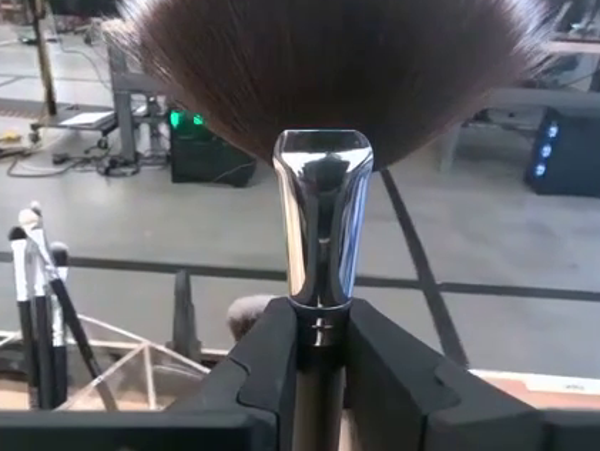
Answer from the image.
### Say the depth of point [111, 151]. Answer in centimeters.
~298.8 centimeters.

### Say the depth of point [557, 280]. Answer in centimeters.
~204.6 centimeters.

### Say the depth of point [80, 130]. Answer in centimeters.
~326.1 centimeters.

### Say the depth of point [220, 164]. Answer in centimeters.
~265.4 centimeters.

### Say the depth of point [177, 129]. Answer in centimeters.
~258.2 centimeters.

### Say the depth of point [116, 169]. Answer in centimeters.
~280.1 centimeters.

